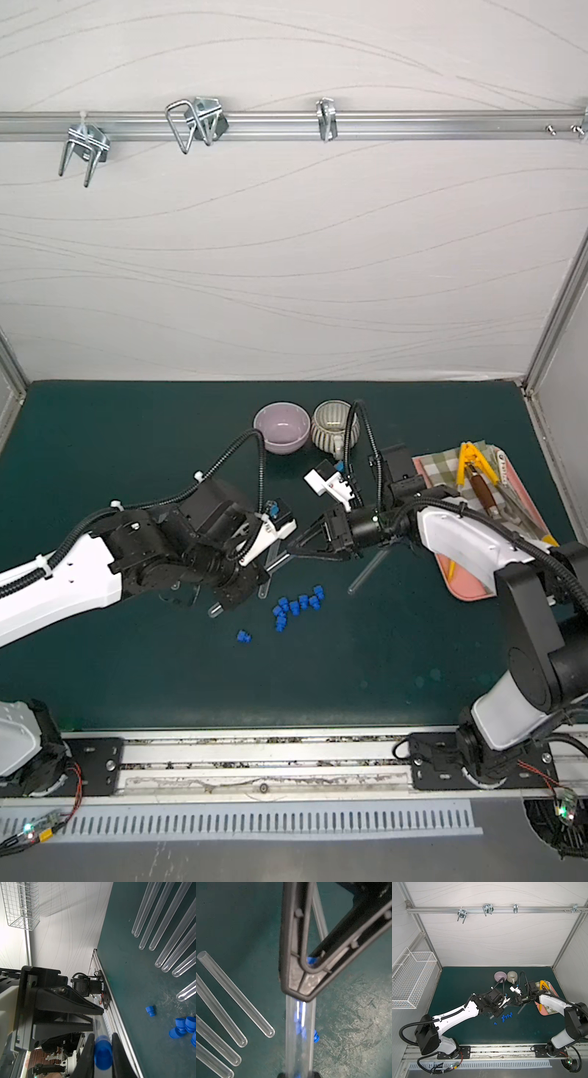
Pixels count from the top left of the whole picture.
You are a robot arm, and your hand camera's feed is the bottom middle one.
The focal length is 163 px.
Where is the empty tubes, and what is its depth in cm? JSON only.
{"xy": [236, 994], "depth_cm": 23.4}
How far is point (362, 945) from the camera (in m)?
0.07
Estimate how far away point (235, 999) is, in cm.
23.3
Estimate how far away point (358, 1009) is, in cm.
24.5
